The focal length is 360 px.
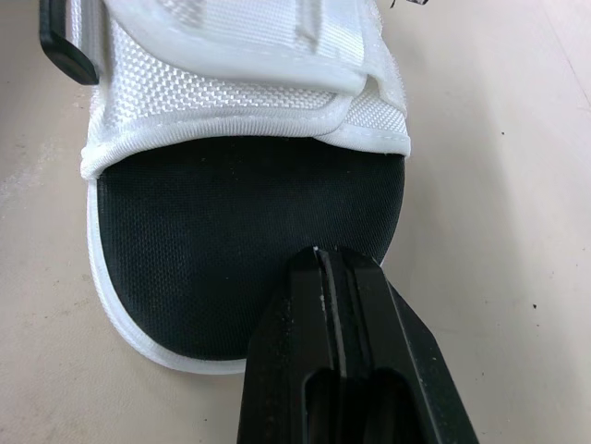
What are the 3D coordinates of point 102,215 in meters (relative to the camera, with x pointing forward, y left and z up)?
(0.084, 0.046, 0.002)

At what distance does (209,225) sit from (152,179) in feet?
0.057

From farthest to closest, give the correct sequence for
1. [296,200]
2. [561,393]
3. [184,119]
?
[561,393] > [296,200] > [184,119]

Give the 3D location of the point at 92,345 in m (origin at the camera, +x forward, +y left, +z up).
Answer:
(0.099, 0.057, -0.034)

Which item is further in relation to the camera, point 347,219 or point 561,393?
point 561,393

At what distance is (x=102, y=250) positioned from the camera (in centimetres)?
8.5

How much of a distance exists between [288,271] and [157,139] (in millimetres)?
41

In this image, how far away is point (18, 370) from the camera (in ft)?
0.301

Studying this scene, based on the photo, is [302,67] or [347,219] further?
[347,219]

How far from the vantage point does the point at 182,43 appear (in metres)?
0.074

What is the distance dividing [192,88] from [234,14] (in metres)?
0.018

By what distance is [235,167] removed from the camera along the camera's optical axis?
0.308 ft

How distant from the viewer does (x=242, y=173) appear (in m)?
0.094

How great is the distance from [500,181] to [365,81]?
0.112m

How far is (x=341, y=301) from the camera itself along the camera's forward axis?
67mm

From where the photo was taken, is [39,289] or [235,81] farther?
[39,289]

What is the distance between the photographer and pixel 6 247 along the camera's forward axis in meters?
0.103

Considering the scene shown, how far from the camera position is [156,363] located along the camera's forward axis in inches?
3.65

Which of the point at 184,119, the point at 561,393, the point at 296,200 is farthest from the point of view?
the point at 561,393

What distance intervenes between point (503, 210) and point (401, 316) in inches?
5.15

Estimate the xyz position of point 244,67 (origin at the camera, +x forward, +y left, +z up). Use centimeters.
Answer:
(7.7, 1.2, 3.4)

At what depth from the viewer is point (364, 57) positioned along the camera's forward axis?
98 mm

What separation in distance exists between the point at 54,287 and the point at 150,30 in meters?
0.076
